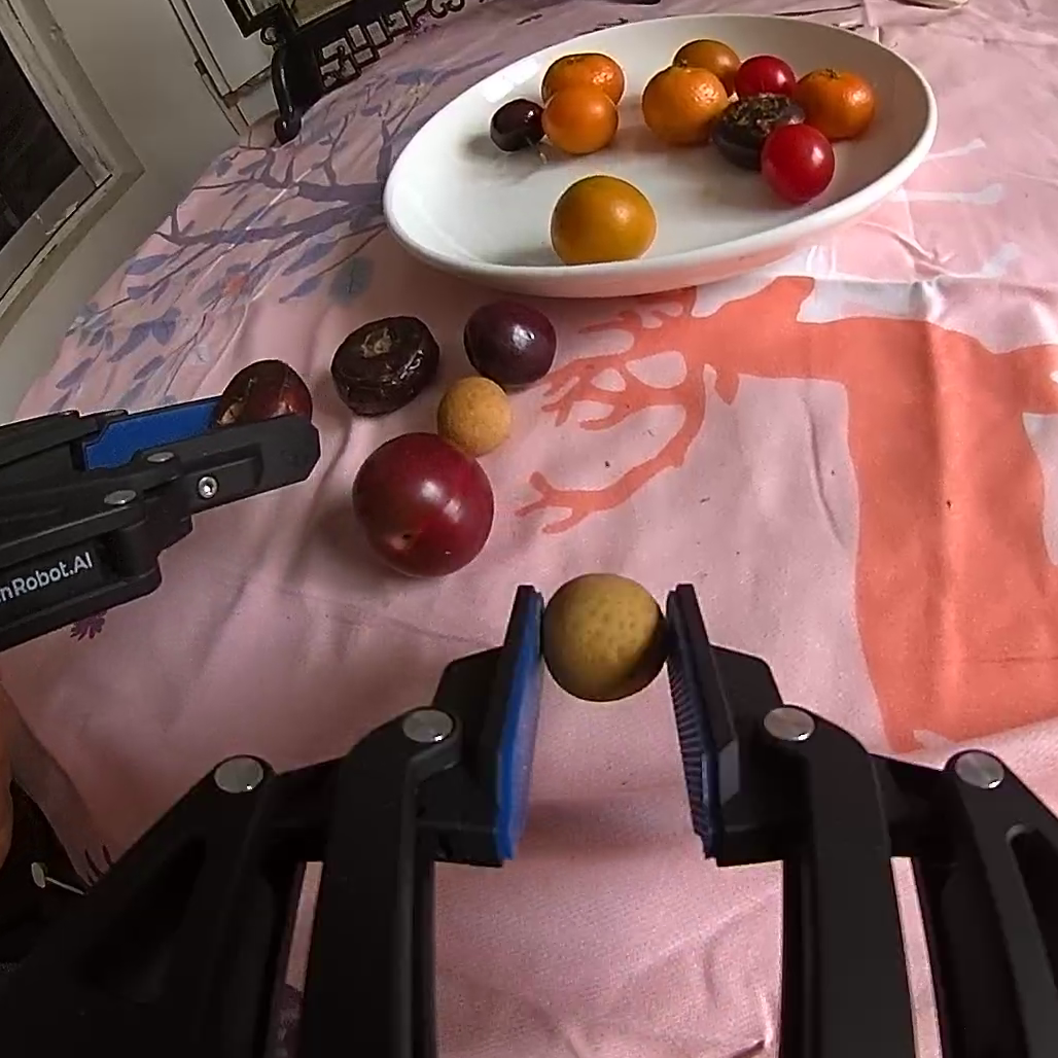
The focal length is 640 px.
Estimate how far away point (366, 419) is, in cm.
22.6
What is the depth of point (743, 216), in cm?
23.2
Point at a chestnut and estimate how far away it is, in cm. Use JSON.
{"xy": [263, 389], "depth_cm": 16.6}
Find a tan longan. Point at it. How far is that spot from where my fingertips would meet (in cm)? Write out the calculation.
Where the fingertips would meet: pixel (614, 620), depth ≈ 12.9 cm
Tan longan: pixel (603, 636), depth ≈ 10.6 cm
Forward = object depth - fingertip depth = 10.6 - 12.9 = -2.3 cm
Right of the fingertips ≈ -0.2 cm
Down from the fingertips ≈ -0.4 cm
Distance = √(forward² + right² + down²) = √((-2.3)² + (-0.2)² + (-0.4)²) = 2.3 cm
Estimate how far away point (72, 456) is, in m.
0.138
